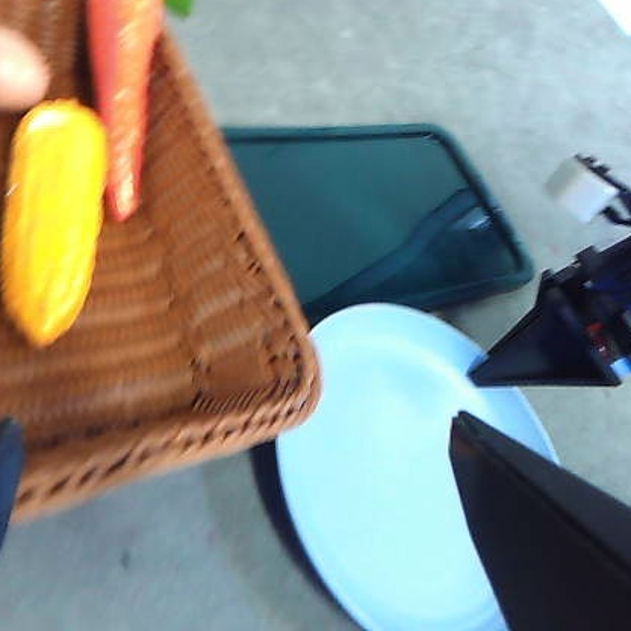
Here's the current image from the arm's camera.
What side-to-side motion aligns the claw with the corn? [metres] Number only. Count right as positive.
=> -0.089
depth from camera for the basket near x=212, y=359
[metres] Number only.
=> 0.365
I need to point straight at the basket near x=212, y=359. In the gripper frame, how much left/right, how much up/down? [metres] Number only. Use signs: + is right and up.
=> (-0.015, -0.102)
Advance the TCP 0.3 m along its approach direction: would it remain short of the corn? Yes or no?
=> No.
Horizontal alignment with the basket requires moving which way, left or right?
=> left
